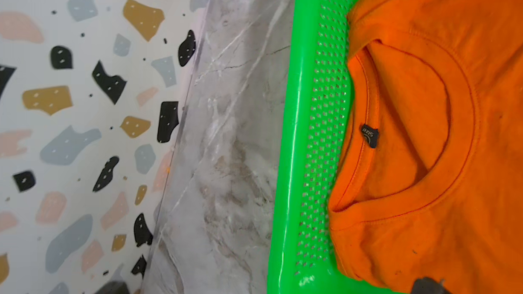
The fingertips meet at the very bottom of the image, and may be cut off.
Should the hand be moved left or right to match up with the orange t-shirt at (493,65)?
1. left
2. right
2
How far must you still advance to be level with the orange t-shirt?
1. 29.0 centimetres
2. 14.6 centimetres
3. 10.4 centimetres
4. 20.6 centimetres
2
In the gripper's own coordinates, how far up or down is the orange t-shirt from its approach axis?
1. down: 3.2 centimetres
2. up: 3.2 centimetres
2
